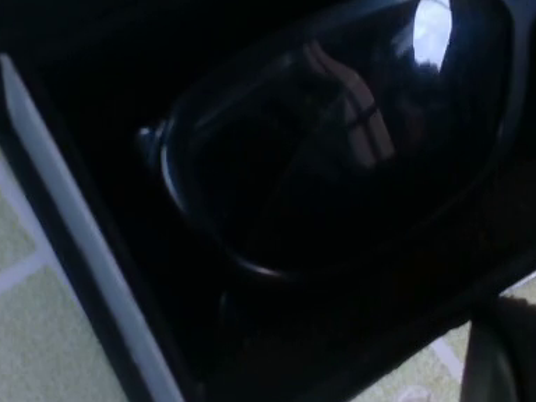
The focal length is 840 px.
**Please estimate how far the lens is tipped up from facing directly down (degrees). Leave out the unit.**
15

